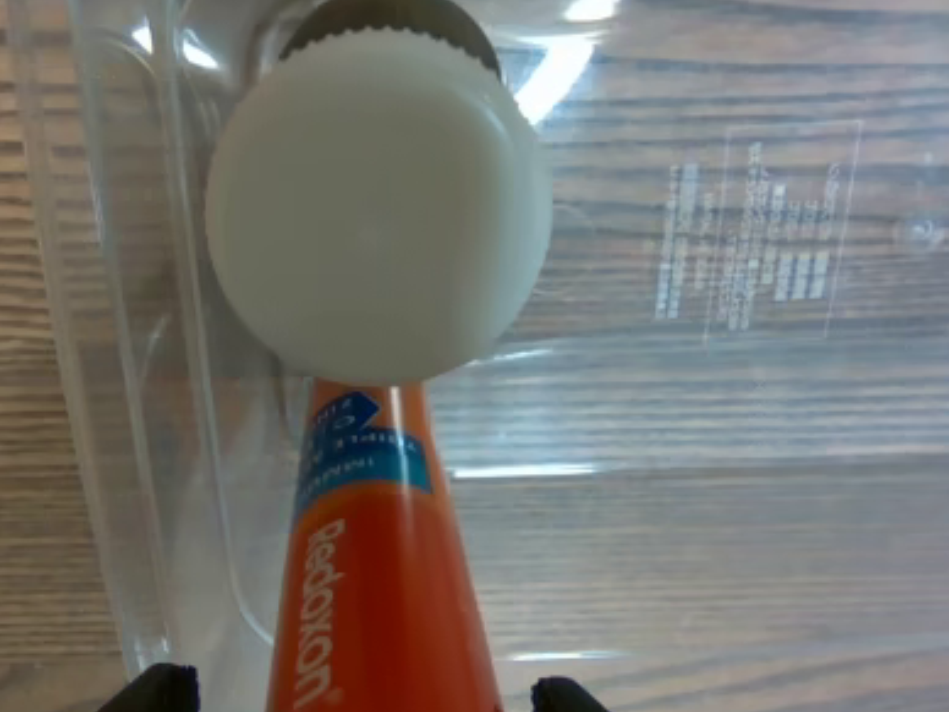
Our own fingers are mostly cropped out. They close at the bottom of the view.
### How far does the hand need to go straight ahead to be even with the container near (788, 429)? (in centimeters) Round it. Digits only.
11

### How far sideways, vertically and forward or back is the white cap near (382, 192) from the tool tip? (in centimeters) Round it.
0 to the right, then 6 up, then 1 back

### Looking down from my wrist, is the container near (788, 429) off to my left? Write 1 for yes and 0 for no.
0

